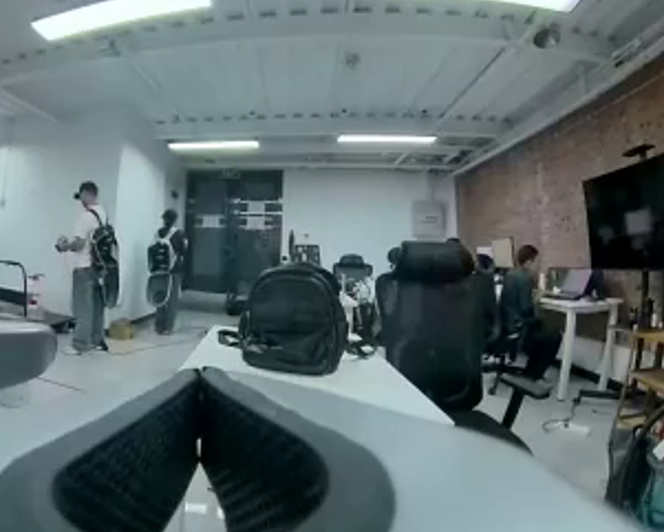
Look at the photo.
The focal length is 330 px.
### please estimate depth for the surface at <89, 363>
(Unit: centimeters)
238.3

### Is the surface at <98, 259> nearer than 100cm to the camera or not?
no

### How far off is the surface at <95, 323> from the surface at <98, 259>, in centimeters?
63.6

